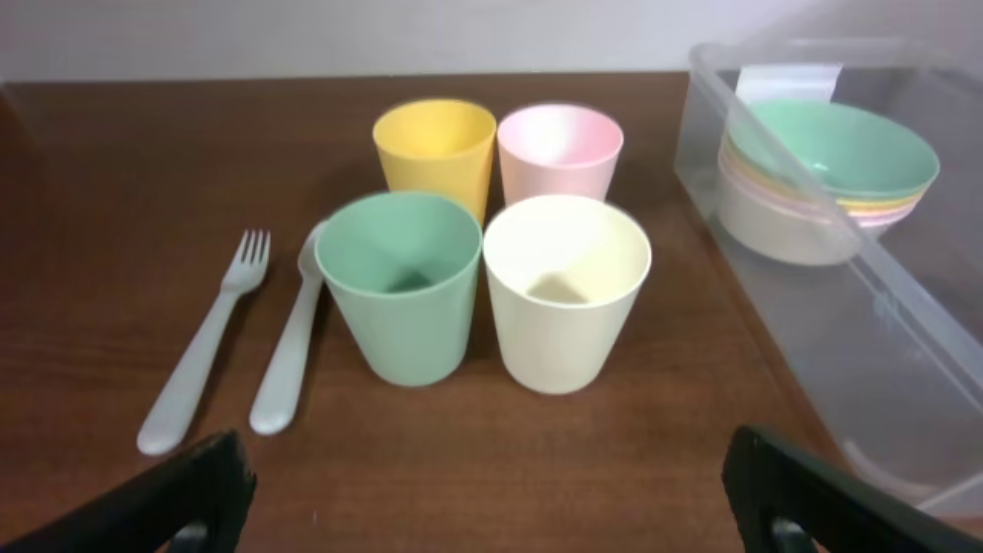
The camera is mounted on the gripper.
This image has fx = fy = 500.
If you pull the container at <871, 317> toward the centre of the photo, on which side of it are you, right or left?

left

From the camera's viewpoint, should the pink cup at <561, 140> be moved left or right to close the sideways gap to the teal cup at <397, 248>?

left

